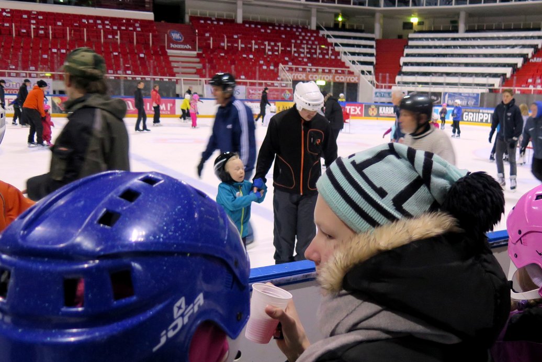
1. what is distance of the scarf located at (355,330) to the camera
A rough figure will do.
48 in.
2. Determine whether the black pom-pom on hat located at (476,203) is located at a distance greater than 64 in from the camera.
Nope.
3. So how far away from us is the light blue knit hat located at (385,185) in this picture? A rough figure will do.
52 in.
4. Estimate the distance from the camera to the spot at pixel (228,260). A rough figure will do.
46 in.
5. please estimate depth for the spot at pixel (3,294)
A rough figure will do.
41 in.
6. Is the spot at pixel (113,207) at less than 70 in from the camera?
Yep.
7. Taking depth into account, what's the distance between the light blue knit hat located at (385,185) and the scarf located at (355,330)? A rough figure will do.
10 in.
